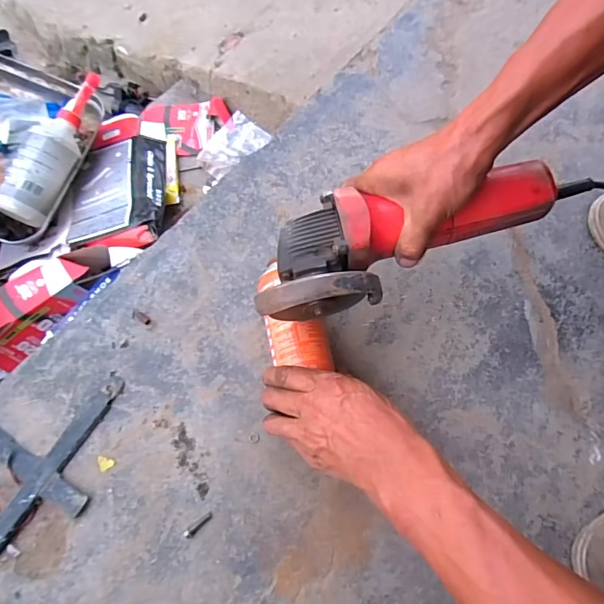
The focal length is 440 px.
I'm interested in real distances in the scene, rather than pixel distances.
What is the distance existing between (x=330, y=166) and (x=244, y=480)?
1.296 ft

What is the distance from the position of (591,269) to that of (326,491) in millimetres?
393

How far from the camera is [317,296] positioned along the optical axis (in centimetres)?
34.1

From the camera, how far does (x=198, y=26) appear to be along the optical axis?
84.6 centimetres

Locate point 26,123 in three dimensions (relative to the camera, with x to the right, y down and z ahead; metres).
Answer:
(-0.413, -0.267, 0.694)

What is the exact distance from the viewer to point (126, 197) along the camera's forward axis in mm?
672

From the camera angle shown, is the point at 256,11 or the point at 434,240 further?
the point at 256,11

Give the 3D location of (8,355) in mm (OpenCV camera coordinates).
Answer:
(-388, 73, 598)

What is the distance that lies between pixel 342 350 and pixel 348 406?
12.2 cm

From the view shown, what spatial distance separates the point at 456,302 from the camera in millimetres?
495

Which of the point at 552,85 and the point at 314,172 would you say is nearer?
the point at 552,85

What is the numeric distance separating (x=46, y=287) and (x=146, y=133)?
31.3cm

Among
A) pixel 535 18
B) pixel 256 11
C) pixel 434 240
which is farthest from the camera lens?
pixel 256 11

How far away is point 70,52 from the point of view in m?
1.126

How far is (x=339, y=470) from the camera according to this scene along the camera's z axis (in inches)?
14.00

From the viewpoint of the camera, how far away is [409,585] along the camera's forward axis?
0.391m

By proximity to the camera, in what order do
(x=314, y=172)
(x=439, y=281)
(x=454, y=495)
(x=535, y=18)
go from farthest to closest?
(x=535, y=18)
(x=314, y=172)
(x=439, y=281)
(x=454, y=495)

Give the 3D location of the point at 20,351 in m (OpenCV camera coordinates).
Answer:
(-0.376, 0.068, 0.604)

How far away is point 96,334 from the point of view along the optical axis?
0.504 meters

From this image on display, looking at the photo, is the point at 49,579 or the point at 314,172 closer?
the point at 49,579

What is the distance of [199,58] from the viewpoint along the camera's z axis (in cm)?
79.1

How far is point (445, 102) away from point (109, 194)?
1.657 ft

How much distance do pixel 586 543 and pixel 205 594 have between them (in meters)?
0.348
